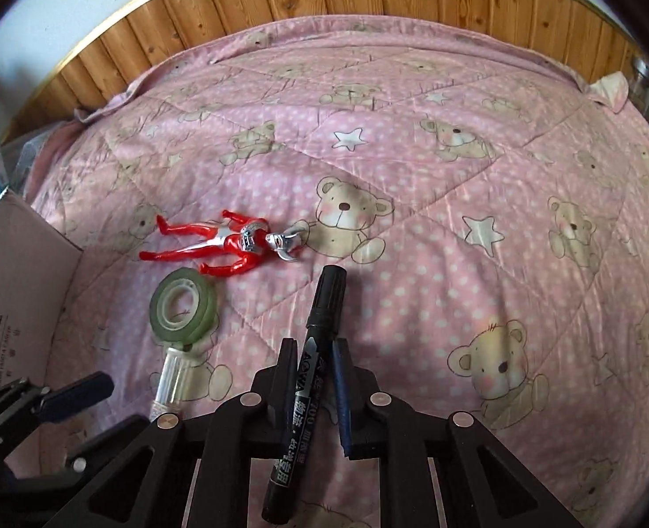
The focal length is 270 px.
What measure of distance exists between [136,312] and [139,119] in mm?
351

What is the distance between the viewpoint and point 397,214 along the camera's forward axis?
0.162 m

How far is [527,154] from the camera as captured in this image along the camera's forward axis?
0.177 metres

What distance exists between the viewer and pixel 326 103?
0.241 m

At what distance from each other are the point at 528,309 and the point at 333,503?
14.5cm

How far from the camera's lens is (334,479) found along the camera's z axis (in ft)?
0.320

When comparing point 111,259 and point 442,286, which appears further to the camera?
point 111,259

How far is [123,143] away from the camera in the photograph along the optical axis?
293 millimetres

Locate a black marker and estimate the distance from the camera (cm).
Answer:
(309, 372), 11.2 cm

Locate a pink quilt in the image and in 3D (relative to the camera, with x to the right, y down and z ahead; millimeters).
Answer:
(402, 169), at (56, -67, 180)

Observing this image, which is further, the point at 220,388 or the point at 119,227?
the point at 119,227

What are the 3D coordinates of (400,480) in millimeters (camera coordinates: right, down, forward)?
(18, 49, 46)

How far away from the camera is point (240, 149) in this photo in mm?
219

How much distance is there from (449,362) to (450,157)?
0.486 feet

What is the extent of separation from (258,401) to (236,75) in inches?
16.72

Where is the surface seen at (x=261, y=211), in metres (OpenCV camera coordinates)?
(-0.042, -0.036, 0.179)

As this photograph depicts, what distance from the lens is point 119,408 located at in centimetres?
12.3

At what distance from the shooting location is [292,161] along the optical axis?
0.199 meters
